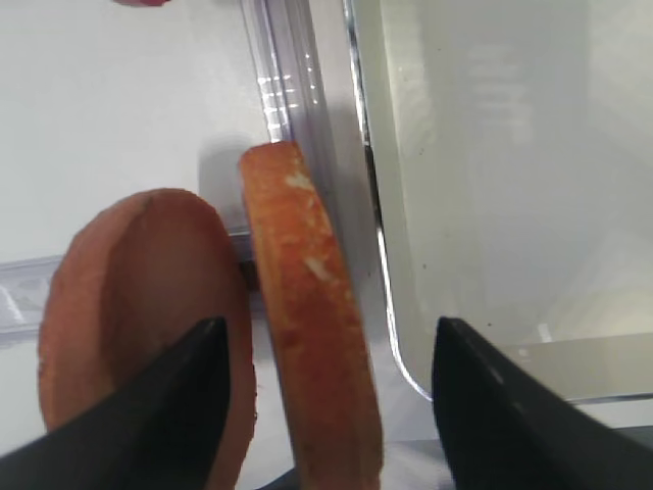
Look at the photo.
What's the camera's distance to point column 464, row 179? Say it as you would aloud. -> eighteen centimetres
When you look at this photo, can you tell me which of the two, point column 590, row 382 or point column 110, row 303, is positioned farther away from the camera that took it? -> point column 590, row 382
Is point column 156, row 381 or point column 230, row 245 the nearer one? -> point column 156, row 381
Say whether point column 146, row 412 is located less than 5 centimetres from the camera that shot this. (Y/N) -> N
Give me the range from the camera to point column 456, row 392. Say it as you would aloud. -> ten centimetres
